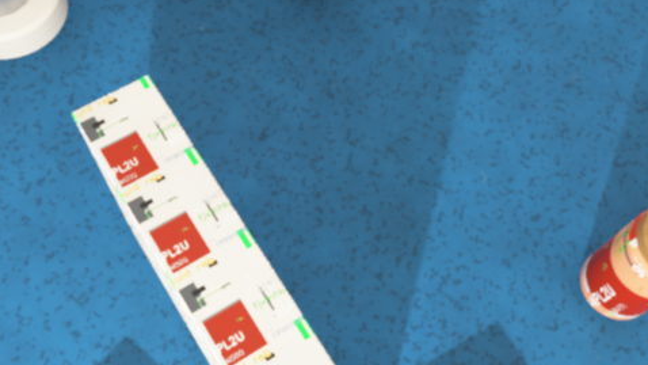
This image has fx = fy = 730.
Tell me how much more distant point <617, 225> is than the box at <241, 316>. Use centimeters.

roughly 26.5 cm

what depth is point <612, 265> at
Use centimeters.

roughly 57.5 cm

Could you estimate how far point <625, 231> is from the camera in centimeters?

roughly 56.2 cm

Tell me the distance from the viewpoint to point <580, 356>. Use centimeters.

roughly 61.3 cm

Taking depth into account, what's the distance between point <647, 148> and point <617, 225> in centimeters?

roughly 9.0 cm

